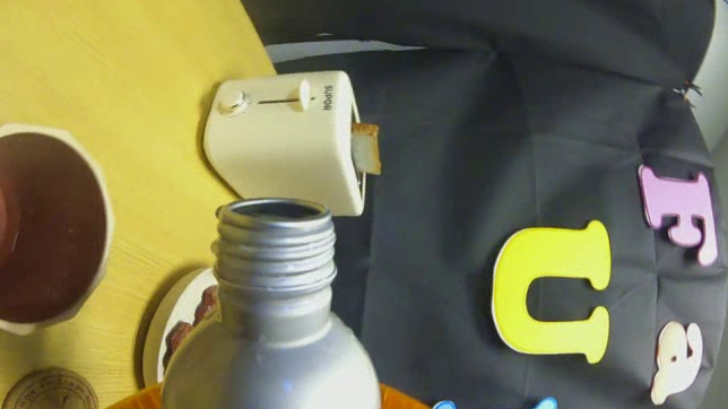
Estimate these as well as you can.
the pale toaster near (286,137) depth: 35.2 cm
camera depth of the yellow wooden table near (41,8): 14.3 cm
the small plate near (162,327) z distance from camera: 26.2 cm
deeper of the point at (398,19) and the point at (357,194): the point at (398,19)
